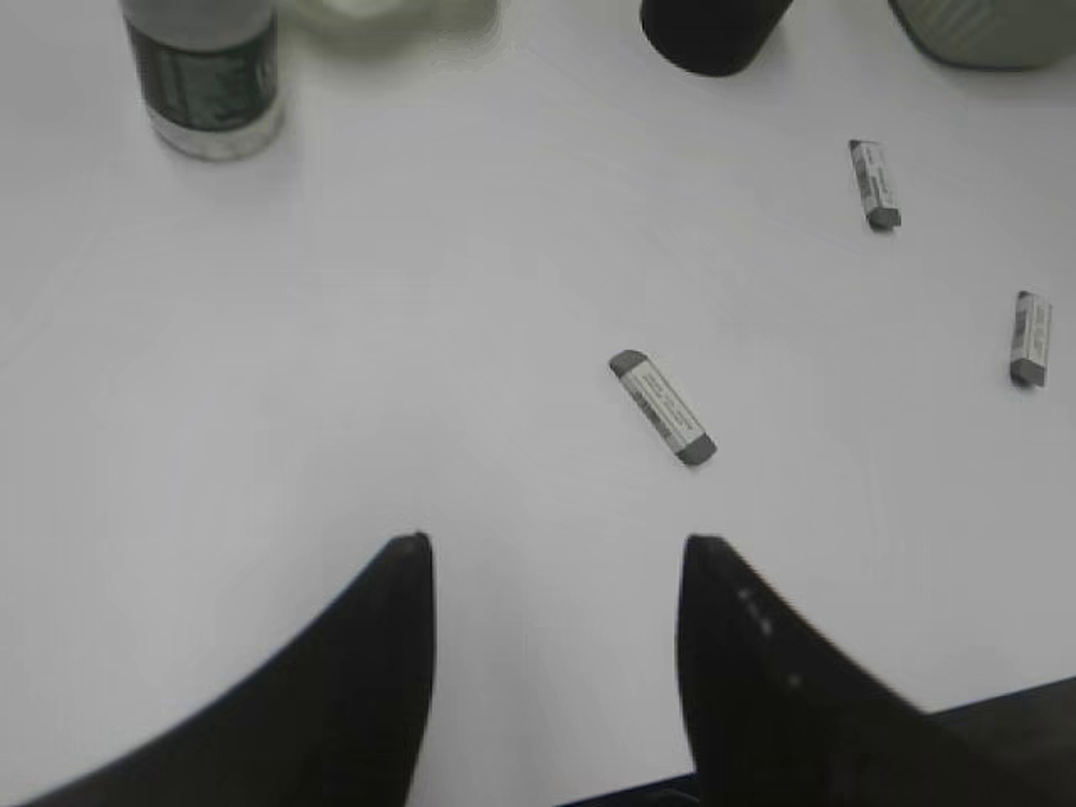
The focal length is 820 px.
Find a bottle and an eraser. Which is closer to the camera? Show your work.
Bottle: at (204, 51), depth ~ 32.6 cm
Eraser: at (644, 382), depth ~ 39.2 cm
Compare the depths: 32.6 < 39.2
Closer to the camera: bottle
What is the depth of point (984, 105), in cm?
54.3
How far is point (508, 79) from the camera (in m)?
0.454
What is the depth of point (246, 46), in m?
0.333
